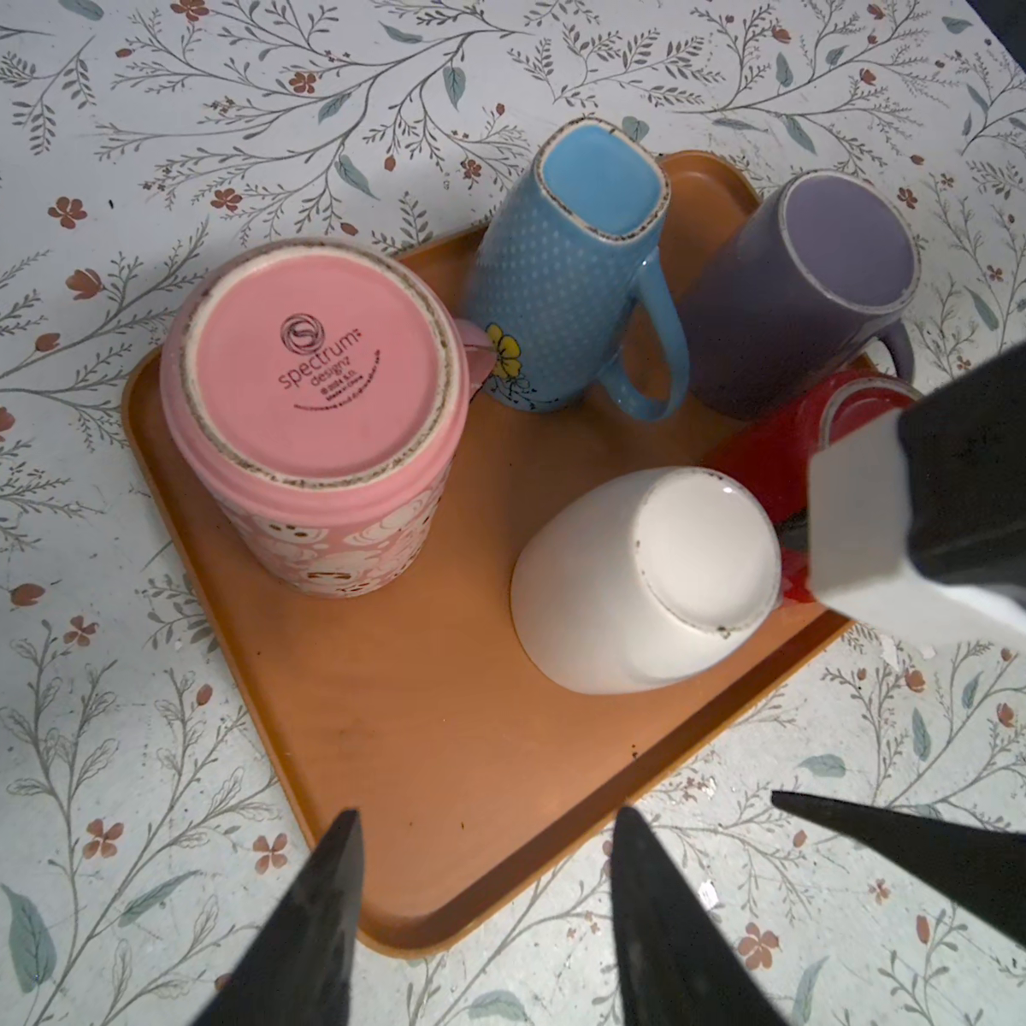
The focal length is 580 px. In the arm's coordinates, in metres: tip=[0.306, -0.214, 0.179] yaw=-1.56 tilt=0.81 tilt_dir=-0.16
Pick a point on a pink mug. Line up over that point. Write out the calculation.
Pink mug: at (317, 381)
Going straight down, the gripper lands at: (414, 774)
Offset right in the image ≈ -0.039 m
Offset up in the image ≈ 0.104 m
Image right, in the arm's axes = (cos(yaw), sin(yaw)) = (cos(-1.56), sin(-1.56)) = (0.011, -1.000)
Image up, in the arm's axes = (-sin(yaw), cos(yaw)) = (1.000, 0.011)
Move = offset right × image right + offset up × image up = -0.039 × (0.011, -1.000) + 0.104 × (1.000, 0.011) = (0.104, 0.040) m
Target = tip + move = (0.306, -0.214) + (0.104, 0.040) = (0.410, -0.174) m
Distance to move = √(0.104² + 0.040²) = 0.111 m
Already lined up (within 0.02 m)? 0.111 ≥ 0.02, so no
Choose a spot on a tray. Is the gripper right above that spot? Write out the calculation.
Tray: at (419, 710)
Going straight down, the gripper lands at: (414, 774)
Offset right in the image ≈ 0.001 m
Offset up in the image ≈ 0.024 m
Image right, in the arm's axes = (cos(yaw), sin(yaw)) = (cos(-1.56), sin(-1.56)) = (0.011, -1.000)
Image up, in the arm's axes = (-sin(yaw), cos(yaw)) = (1.000, 0.011)
Move = offset right × image right + offset up × image up = 0.001 × (0.011, -1.000) + 0.024 × (1.000, 0.011) = (0.024, -0.001) m
Target = tip + move = (0.306, -0.214) + (0.024, -0.001) = (0.330, -0.215) m
Distance to move = √(0.024² + (-0.001)²) = 0.024 m
Lined up (within 0.02 m)? 0.024 ≥ 0.02, so no
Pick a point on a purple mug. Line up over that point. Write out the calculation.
Purple mug: at (810, 285)
Going straight down, the gripper lands at: (414, 774)
Offset right in the image ≈ 0.157 m
Offset up in the image ≈ 0.183 m
Image right, in the arm's axes = (cos(yaw), sin(yaw)) = (cos(-1.56), sin(-1.56)) = (0.011, -1.000)
Image up, in the arm's axes = (-sin(yaw), cos(yaw)) = (1.000, 0.011)
Move = offset right × image right + offset up × image up = 0.157 × (0.011, -1.000) + 0.183 × (1.000, 0.011) = (0.185, -0.155) m
Target = tip + move = (0.306, -0.214) + (0.185, -0.155) = (0.491, -0.369) m
Distance to move = √(0.185² + (-0.155)²) = 0.241 m
Already lined up (within 0.02 m)? 0.241 ≥ 0.02, so no
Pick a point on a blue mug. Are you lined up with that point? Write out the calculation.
Blue mug: at (578, 258)
Going straight down, the gripper lands at: (414, 774)
Offset right in the image ≈ 0.050 m
Offset up in the image ≈ 0.172 m
Image right, in the arm's axes = (cos(yaw), sin(yaw)) = (cos(-1.56), sin(-1.56)) = (0.011, -1.000)
Image up, in the arm's axes = (-sin(yaw), cos(yaw)) = (1.000, 0.011)
Move = offset right × image right + offset up × image up = 0.050 × (0.011, -1.000) + 0.172 × (1.000, 0.011) = (0.173, -0.048) m
Target = tip + move = (0.306, -0.214) + (0.173, -0.048) = (0.479, -0.262) m
Distance to move = √(0.173² + (-0.048)²) = 0.180 m
Lined up (within 0.02 m)? 0.180 ≥ 0.02, so no
